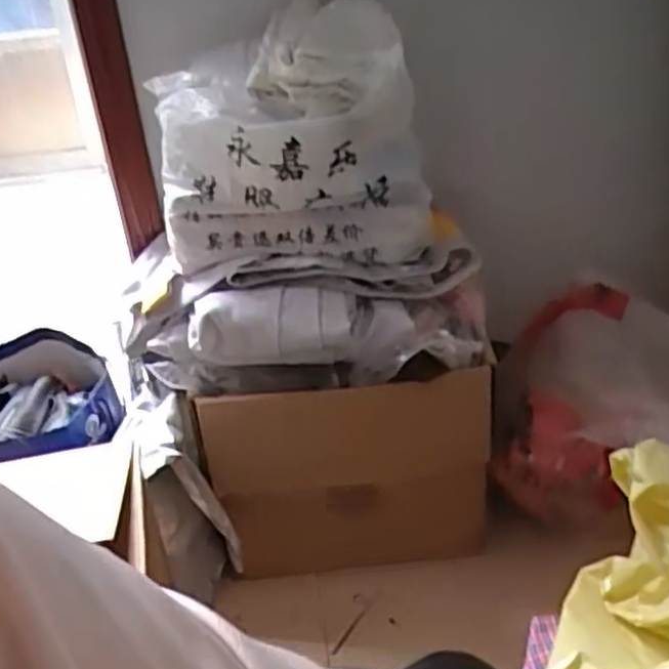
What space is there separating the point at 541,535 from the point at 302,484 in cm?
36.4

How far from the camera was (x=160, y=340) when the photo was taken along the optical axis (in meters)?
1.041

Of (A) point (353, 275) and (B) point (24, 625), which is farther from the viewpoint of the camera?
(A) point (353, 275)

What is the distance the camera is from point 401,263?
1.044 meters

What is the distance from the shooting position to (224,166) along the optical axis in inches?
38.52

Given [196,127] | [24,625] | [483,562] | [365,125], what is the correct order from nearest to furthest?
1. [24,625]
2. [365,125]
3. [196,127]
4. [483,562]

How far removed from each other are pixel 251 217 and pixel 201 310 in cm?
14.2

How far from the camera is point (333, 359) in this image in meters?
0.999

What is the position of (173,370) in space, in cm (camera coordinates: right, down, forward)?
(-22.2, 4.9, 104.1)

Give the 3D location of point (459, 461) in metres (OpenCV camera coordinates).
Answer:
(0.173, 0.176, 1.045)

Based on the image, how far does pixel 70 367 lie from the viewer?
51.13 inches

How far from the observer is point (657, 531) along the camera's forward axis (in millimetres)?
555

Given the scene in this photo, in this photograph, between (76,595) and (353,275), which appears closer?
(76,595)

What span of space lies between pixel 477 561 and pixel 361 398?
35.3cm

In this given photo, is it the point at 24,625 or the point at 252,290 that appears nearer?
the point at 24,625

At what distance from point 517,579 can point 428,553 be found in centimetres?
14.9

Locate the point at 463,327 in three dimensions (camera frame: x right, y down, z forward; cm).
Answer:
(18.7, -1.0, 109.1)

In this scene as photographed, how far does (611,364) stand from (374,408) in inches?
15.96

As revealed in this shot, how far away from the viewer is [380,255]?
1064 mm

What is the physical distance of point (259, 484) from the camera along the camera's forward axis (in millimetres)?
1049

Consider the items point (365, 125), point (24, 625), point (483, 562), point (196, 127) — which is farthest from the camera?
point (483, 562)

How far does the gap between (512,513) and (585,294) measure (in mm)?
345

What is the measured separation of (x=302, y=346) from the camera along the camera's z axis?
3.228 feet
